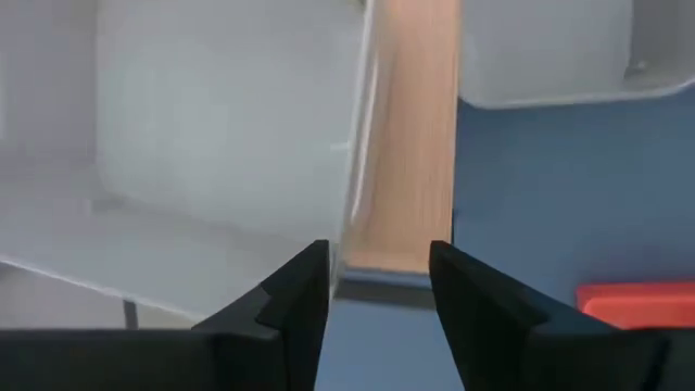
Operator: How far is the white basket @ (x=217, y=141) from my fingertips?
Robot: Distance is 14.0 cm.
